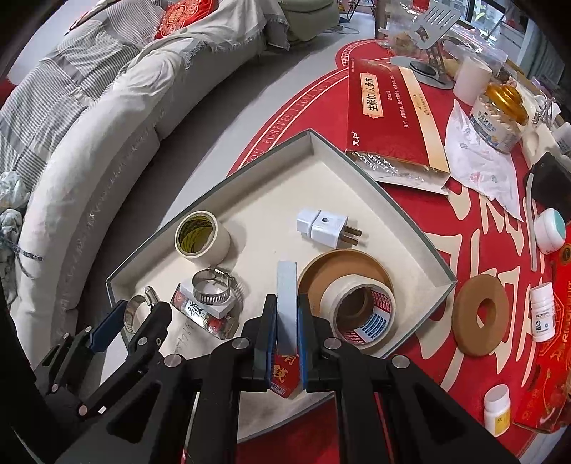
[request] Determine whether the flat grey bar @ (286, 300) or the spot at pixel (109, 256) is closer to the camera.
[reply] the flat grey bar @ (286, 300)
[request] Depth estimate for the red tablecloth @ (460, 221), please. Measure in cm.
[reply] around 19.1 cm
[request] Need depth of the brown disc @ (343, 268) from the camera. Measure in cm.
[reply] around 18.3 cm
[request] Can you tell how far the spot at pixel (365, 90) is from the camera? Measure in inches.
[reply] around 9.7 in
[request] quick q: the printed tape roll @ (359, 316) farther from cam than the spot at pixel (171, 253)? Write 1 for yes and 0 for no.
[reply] 0
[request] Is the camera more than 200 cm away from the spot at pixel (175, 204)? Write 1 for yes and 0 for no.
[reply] 0
